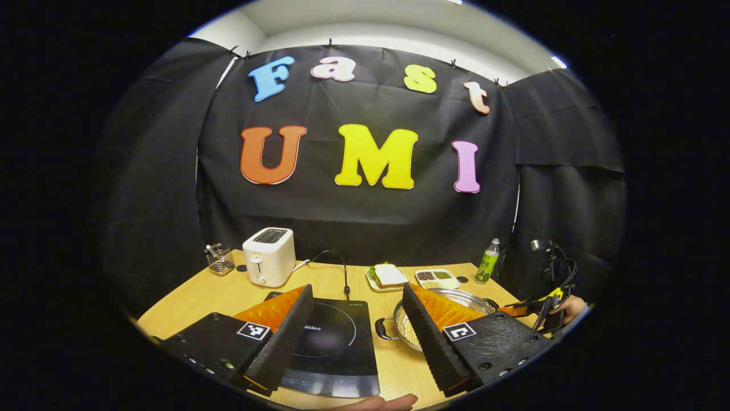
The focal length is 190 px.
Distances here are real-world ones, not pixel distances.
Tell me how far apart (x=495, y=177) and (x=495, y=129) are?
12.10 inches

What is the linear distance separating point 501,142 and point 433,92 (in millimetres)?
467

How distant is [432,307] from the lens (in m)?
0.099

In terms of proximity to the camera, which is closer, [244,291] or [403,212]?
[244,291]

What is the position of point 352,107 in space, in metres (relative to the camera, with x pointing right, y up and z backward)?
(-0.043, 0.500, -0.677)

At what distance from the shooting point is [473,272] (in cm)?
59.5

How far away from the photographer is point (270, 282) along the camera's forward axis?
444 millimetres

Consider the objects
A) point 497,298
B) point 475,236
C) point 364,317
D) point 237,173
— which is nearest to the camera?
point 364,317

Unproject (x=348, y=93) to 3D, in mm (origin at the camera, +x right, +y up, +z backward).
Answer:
(-64, 579, -660)

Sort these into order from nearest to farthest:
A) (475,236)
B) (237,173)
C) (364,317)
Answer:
(364,317), (237,173), (475,236)

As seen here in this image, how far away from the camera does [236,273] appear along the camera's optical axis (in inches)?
18.72

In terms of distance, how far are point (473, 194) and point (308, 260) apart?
80.4cm

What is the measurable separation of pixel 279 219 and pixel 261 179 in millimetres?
208

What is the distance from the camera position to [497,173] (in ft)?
2.404

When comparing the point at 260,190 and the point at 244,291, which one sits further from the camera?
the point at 260,190

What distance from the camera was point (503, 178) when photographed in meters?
0.739

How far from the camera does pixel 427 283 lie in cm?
52.9

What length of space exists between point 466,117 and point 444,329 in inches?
39.02

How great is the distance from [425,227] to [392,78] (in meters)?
0.825

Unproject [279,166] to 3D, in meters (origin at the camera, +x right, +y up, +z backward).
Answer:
(-0.347, 0.199, -0.684)

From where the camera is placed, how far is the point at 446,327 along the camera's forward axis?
0.069 metres

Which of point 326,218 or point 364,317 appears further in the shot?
point 326,218

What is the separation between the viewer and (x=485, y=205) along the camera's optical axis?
75.5 centimetres
